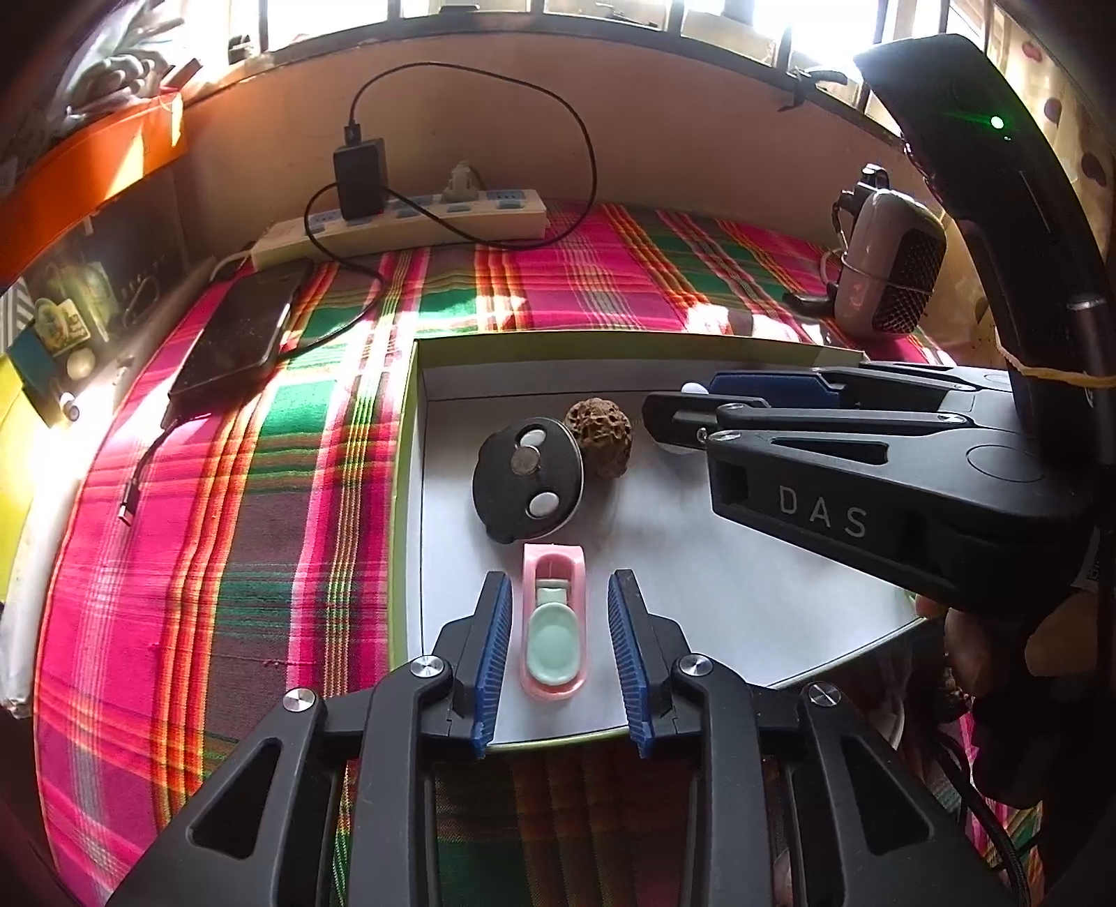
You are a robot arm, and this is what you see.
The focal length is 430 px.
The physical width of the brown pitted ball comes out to 21 millimetres.
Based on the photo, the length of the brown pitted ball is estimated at 30 millimetres.
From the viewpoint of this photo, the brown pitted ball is 148 millimetres away.
